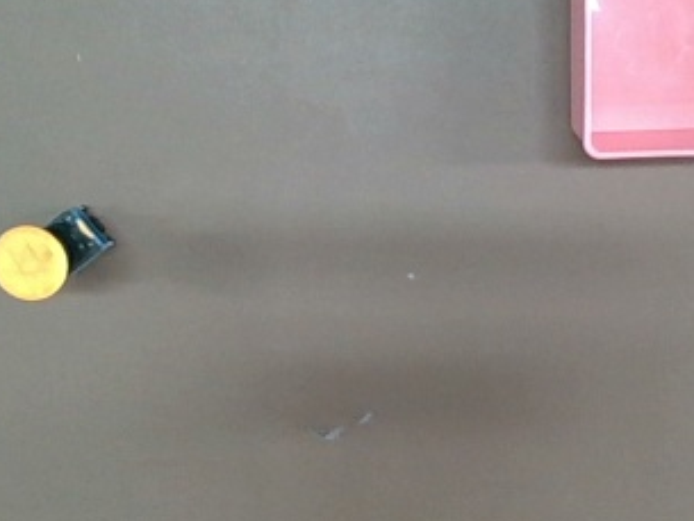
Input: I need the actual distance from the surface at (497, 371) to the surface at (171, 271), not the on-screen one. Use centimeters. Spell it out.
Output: twenty-one centimetres
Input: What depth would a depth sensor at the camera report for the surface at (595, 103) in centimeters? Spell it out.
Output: fifty-one centimetres
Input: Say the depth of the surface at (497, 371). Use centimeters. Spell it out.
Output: fifty-four centimetres
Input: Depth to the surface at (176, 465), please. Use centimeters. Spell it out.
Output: fifty-seven centimetres
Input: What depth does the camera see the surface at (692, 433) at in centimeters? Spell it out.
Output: fifty-five centimetres
